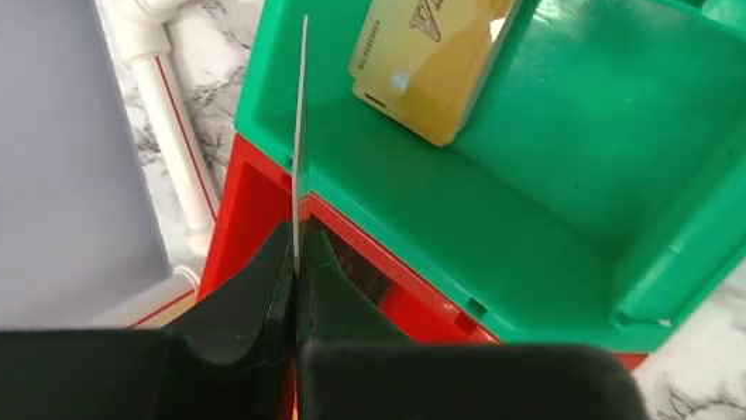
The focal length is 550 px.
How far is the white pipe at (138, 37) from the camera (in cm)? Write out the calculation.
Physical span ≈ 3.4 cm
Endpoints: (115, 46), (164, 29)
Span in pixels = √((164 − 115)² + (46 − 29)²) = 52 px
Distance from the camera = focal length × physical span / span in pixels = 550 × 3.4 / 52 = 36.0 cm
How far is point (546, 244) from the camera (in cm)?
21.8
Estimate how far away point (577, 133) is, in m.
0.223
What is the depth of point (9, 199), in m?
0.424
